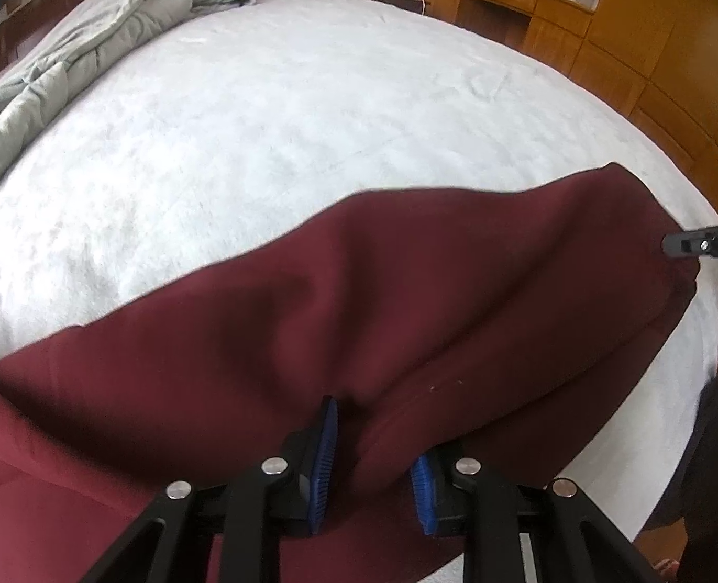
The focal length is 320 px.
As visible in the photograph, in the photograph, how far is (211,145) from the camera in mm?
267

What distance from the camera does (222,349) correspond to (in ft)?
0.42

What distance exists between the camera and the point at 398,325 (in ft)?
0.43

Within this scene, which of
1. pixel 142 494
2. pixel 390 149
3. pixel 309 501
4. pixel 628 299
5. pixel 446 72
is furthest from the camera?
pixel 446 72

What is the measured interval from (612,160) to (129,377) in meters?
0.52

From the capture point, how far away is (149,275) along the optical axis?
0.18m

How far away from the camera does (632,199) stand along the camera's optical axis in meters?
0.20

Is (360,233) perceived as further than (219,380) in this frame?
Yes

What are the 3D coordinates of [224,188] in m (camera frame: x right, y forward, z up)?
(-0.104, 0.227, 0.082)

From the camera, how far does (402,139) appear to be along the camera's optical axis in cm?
25.8

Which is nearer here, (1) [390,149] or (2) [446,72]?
(1) [390,149]

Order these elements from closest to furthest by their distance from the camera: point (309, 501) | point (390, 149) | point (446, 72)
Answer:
point (309, 501) → point (390, 149) → point (446, 72)

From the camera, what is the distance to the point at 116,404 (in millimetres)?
110

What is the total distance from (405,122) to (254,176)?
149 millimetres

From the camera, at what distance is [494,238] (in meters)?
0.17

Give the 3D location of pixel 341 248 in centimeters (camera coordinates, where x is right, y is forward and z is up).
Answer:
(-0.8, 15.2, 2.0)

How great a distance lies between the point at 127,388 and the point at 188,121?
0.33 m

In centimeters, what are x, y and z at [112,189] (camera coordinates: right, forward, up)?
(-24.4, 24.0, 10.9)

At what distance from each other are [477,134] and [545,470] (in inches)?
11.31

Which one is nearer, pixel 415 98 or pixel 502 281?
pixel 502 281

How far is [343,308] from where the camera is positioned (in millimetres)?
136

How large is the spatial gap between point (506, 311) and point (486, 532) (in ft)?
0.34

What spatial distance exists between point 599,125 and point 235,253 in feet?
1.79
